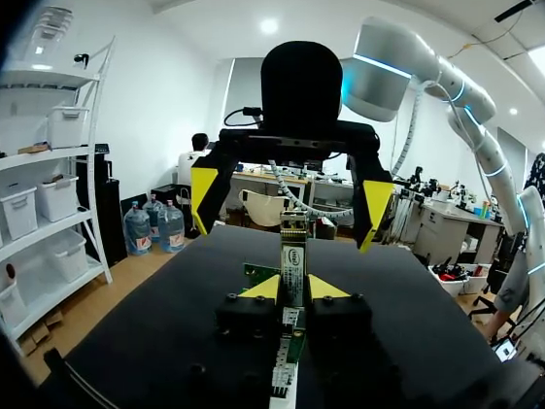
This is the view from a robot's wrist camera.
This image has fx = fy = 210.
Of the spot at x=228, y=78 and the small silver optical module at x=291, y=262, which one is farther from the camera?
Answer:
the spot at x=228, y=78
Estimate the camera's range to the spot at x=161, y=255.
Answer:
5.6 feet
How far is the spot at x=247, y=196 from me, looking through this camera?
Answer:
6.0 feet
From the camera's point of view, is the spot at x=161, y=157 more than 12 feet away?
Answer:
no
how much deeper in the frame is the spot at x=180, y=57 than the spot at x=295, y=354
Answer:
6.3 feet
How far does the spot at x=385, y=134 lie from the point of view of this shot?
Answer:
8.6 feet
